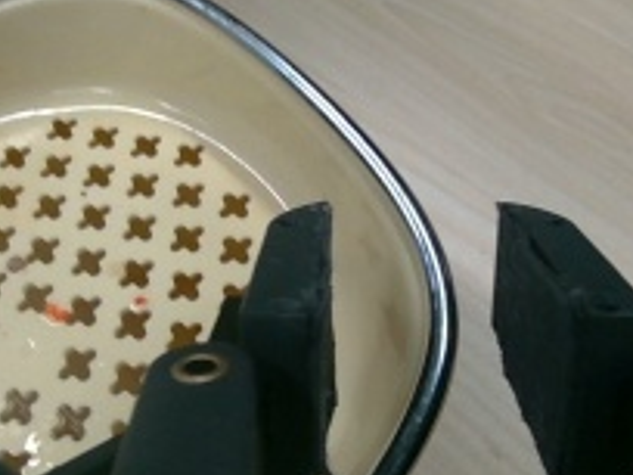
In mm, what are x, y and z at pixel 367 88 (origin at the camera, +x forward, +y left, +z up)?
(298, -23, 67)

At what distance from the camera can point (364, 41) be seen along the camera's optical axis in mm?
312

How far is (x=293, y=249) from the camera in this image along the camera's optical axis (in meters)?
0.091

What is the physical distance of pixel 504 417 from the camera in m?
0.223

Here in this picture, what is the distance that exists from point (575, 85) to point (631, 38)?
4.1 centimetres

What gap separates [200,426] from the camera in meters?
0.063

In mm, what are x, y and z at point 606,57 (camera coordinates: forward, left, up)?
(296, -132, 82)

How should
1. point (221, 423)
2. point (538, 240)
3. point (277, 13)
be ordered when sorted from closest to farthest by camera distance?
1. point (221, 423)
2. point (538, 240)
3. point (277, 13)

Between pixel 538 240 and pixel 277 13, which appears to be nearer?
pixel 538 240

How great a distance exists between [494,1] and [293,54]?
0.333 feet

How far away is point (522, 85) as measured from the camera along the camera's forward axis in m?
0.292

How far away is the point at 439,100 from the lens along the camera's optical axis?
0.291m

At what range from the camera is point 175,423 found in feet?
0.210

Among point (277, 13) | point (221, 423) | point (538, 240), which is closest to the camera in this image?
point (221, 423)

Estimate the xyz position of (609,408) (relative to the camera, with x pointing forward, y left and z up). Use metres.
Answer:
(0.075, -0.033, -0.019)

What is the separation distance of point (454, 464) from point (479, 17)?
0.675ft

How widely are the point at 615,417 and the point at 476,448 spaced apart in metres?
0.152

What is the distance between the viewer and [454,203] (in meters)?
0.266

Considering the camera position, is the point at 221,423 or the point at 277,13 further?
the point at 277,13

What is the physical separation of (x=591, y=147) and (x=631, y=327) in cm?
22.1

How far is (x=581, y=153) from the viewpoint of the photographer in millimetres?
272
